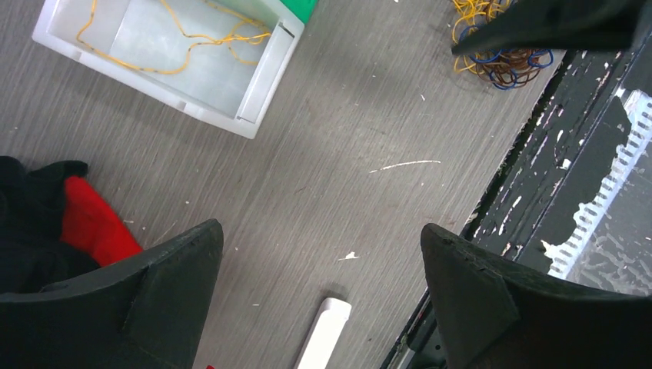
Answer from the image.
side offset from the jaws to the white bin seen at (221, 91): 0.106 metres to the left
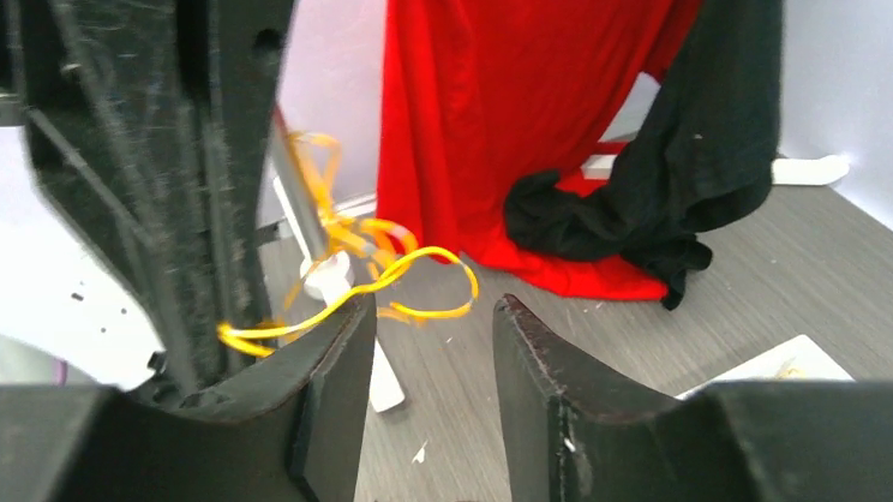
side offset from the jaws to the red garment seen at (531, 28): 0.078 metres to the right
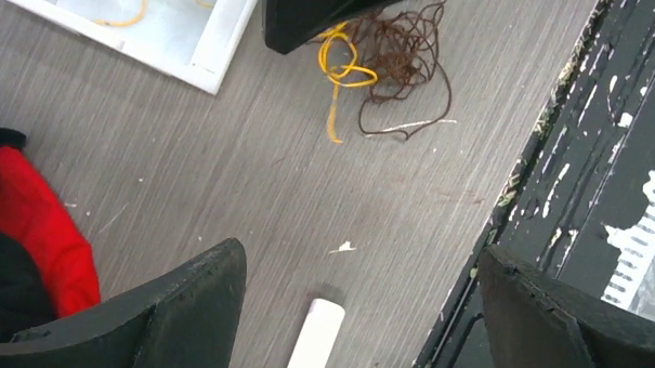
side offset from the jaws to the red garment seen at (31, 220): 0.286 metres to the left
